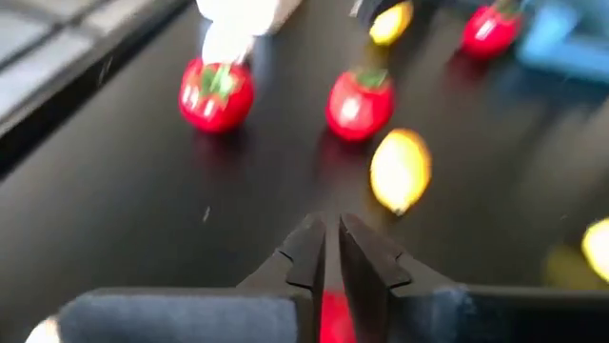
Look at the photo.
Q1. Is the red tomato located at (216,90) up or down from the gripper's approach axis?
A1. Up.

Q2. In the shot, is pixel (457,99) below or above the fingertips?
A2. Above.

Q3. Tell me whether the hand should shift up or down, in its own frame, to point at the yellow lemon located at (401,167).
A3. Down.

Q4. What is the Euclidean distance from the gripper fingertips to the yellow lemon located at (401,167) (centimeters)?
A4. roughly 18.1 centimeters

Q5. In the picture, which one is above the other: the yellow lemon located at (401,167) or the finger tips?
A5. The yellow lemon located at (401,167).

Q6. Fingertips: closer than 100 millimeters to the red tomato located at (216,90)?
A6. No.

